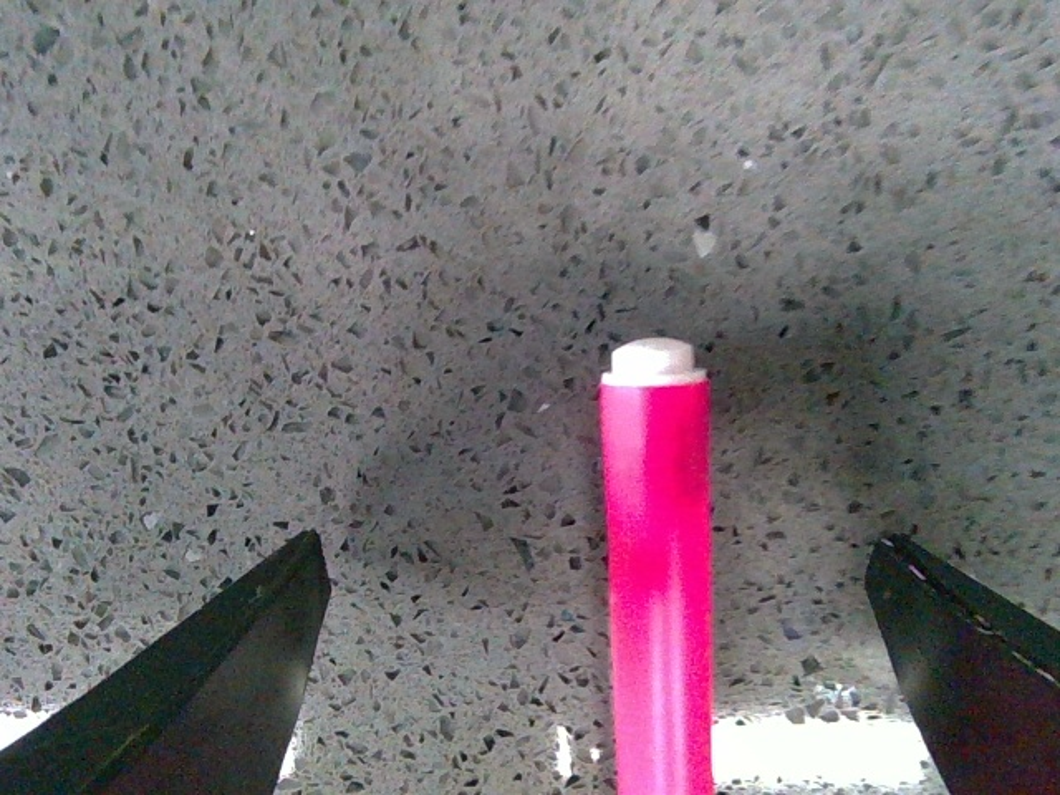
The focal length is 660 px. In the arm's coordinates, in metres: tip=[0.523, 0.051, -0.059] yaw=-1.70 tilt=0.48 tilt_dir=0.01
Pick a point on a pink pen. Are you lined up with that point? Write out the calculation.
Pink pen: at (658, 562)
Going straight down, the gripper lands at: (582, 546)
Gap right in the image ≈ 0.010 m
Gap up in the image ≈ 0.000 m
Image right, in the arm's axes = (cos(yaw), sin(yaw)) = (cos(-1.70), sin(-1.70)) = (-0.129, -0.992)
Image up, in the arm's axes = (-sin(yaw), cos(yaw)) = (0.992, -0.129)
Move = gap right × image right + gap up × image up = 0.010 × (-0.129, -0.992) + 0.000 × (0.992, -0.129) = (-0.001, -0.010) m
New position = tip + move = (0.523, 0.051) + (-0.001, -0.010) = (0.522, 0.041) m
Length of the move = √((-0.001)² + (-0.010)²) = 0.010 m
Lined up (within 0.02 m)? 0.010 < 0.02, so yes
